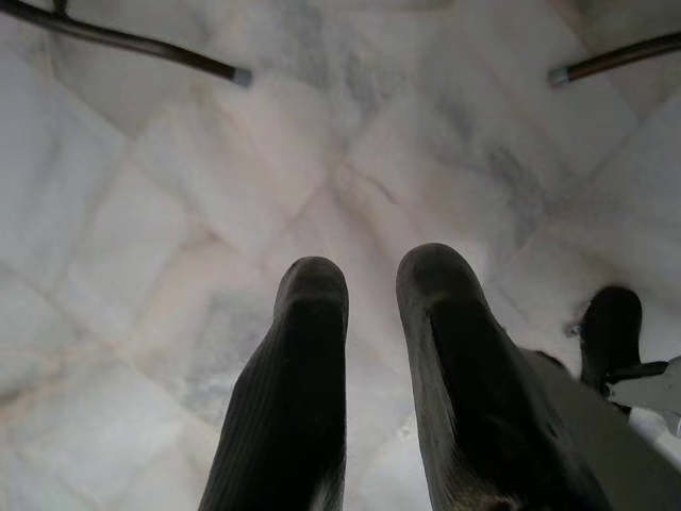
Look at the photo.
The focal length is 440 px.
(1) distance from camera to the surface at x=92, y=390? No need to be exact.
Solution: roughly 70 centimetres
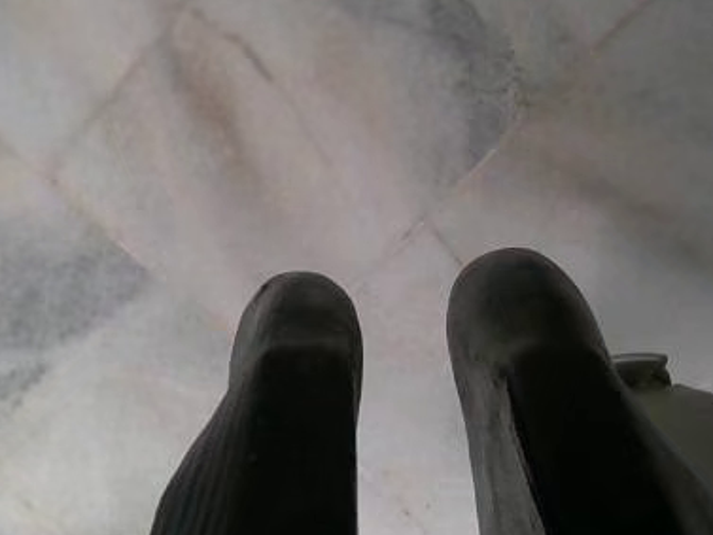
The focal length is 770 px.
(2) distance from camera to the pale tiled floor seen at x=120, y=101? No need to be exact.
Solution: roughly 68 centimetres
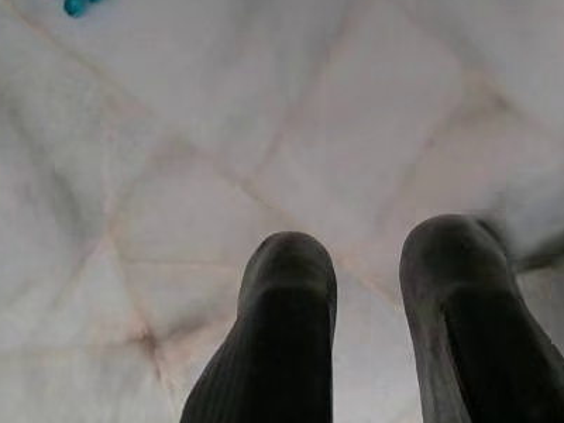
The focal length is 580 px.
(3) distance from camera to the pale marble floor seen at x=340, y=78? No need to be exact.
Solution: roughly 62 centimetres
